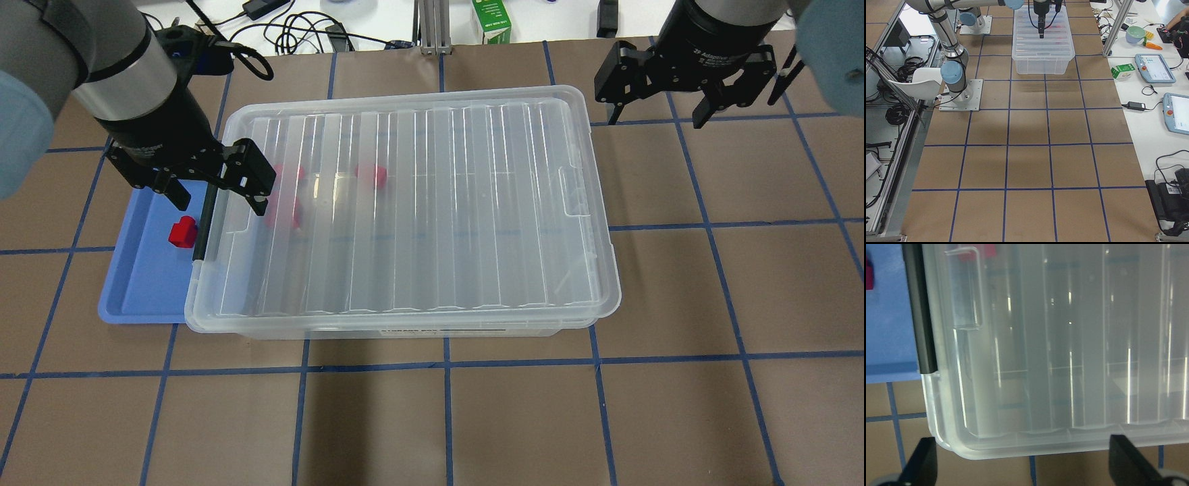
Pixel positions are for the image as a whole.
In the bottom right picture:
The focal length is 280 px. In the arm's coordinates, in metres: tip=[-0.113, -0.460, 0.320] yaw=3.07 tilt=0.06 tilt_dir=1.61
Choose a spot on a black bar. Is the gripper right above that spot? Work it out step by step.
Black bar: at (917, 291)
Spot straight below the gripper: (1006, 341)
Error right in the image ≈ -0.094 m
Error up in the image ≈ 0.085 m
Image right, in the arm's axes = (cos(yaw), sin(yaw)) = (cos(3.07), sin(3.07)) = (-0.997, 0.072)
Image up, in the arm's axes = (-sin(yaw), cos(yaw)) = (-0.072, -0.997)
Move = error right × image right + error up × image up = -0.094 × (-0.997, 0.072) + 0.085 × (-0.072, -0.997) = (0.088, -0.092) m
Goal = tip + move = (-0.113, -0.460) + (0.088, -0.092) = (-0.025, -0.552) m
Length of the move = √(0.088² + (-0.092)²) = 0.127 m
Lined up (within 0.02 m)? 0.127 ≥ 0.02, so no
